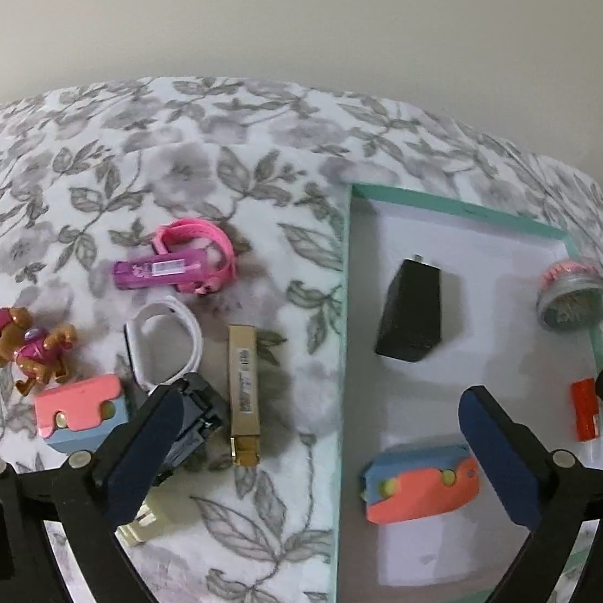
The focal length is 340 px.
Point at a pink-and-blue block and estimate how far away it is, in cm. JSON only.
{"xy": [421, 486], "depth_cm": 15.6}
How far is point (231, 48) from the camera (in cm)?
32.5
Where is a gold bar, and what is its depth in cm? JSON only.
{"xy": [243, 399], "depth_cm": 17.2}
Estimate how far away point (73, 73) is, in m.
0.33
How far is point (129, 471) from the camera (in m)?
0.07
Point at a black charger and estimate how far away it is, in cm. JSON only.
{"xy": [410, 315], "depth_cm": 18.1}
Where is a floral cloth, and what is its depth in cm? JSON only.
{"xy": [157, 165], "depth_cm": 26.2}
